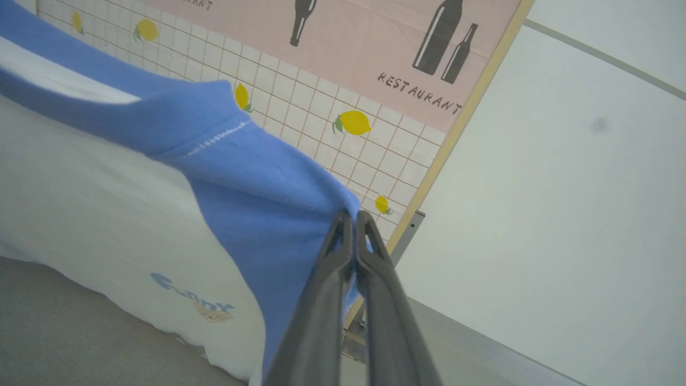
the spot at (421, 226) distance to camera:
76.6 cm
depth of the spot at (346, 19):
50.0 cm
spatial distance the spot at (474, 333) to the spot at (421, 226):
40.3 cm
